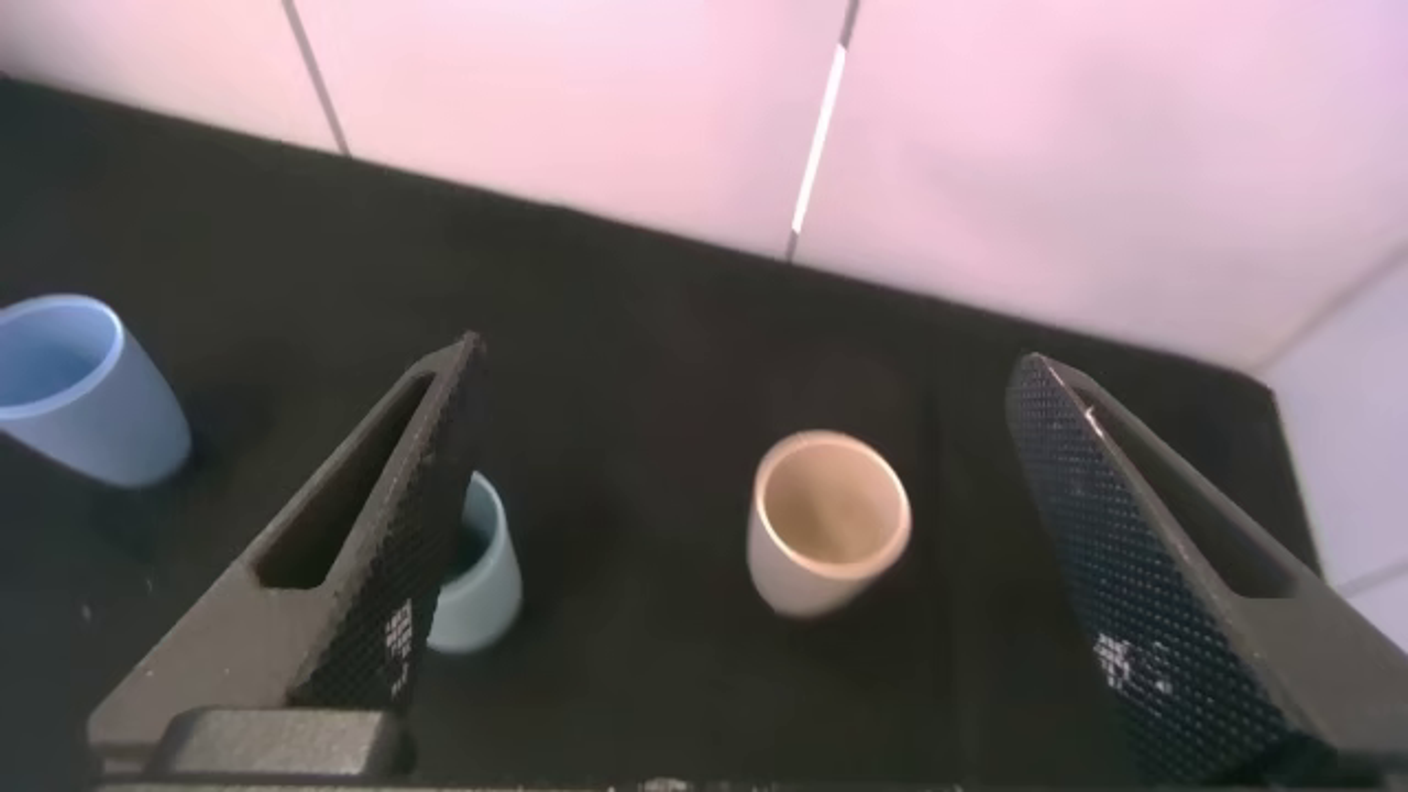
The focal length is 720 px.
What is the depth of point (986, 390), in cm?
55.1
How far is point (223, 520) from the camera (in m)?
0.438
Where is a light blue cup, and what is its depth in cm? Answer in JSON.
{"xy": [91, 408], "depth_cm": 37.3}
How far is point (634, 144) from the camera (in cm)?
56.4
